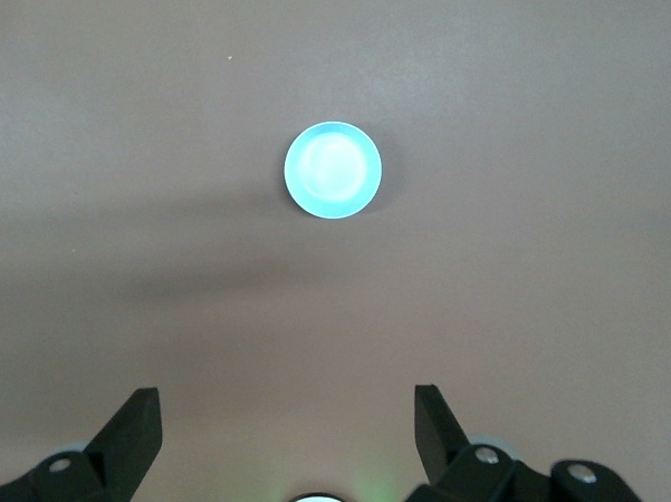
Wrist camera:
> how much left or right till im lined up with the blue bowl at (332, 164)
Right by 3.5 cm
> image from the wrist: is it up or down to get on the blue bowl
Up
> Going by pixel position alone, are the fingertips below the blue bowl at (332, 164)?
Yes
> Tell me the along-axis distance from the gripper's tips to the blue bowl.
~41.2 cm
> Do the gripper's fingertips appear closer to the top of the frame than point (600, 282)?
No
